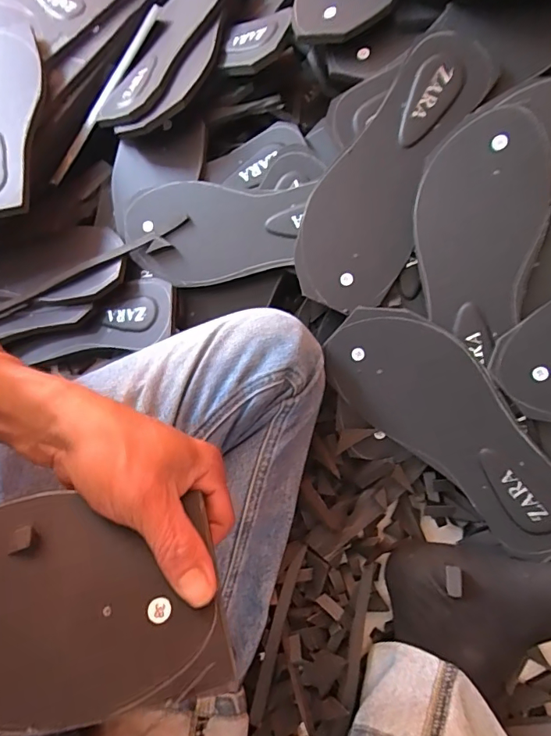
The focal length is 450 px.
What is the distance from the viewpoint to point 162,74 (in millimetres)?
464

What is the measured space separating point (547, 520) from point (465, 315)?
0.179 metres

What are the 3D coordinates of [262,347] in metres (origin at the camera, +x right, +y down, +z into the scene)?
(-0.010, -0.016, 0.357)

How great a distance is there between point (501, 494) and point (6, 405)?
0.367 metres

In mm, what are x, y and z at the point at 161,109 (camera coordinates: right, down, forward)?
(-116, -263, 462)

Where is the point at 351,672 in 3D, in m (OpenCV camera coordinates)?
(0.061, 0.243, 0.364)

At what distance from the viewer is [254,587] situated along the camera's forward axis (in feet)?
1.256

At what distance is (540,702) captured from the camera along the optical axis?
36.8cm

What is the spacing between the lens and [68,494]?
9.45 inches

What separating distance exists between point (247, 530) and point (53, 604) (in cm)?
16.6

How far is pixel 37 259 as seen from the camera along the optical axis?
0.514m

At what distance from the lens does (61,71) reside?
1.700 ft

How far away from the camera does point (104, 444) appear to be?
22.5cm

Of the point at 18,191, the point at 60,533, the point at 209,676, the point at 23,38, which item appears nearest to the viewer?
the point at 209,676

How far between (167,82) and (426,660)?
0.575m

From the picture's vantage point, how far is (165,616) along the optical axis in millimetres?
218

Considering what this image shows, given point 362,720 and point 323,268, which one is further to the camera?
point 323,268

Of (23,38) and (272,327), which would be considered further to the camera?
(23,38)

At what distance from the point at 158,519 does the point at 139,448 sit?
36 millimetres

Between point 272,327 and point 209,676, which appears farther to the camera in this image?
point 272,327

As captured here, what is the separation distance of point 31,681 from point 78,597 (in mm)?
36

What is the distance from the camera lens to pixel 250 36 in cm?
47.0

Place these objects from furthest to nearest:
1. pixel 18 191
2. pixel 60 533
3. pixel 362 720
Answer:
pixel 18 191, pixel 362 720, pixel 60 533
